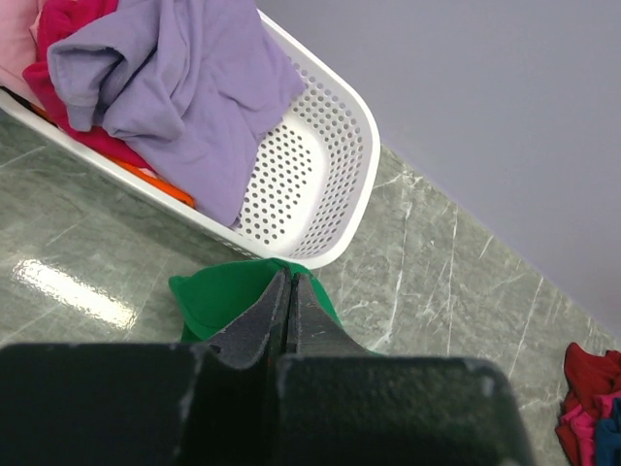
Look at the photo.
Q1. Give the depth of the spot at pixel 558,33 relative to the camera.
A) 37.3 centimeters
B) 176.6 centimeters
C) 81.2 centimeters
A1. A) 37.3 centimeters

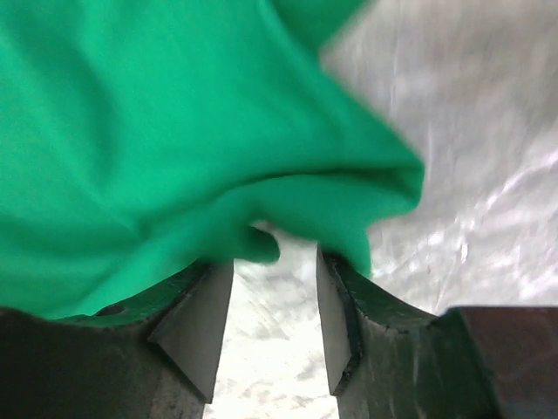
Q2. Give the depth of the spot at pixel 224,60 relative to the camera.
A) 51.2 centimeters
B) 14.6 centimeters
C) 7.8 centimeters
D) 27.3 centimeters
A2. B) 14.6 centimeters

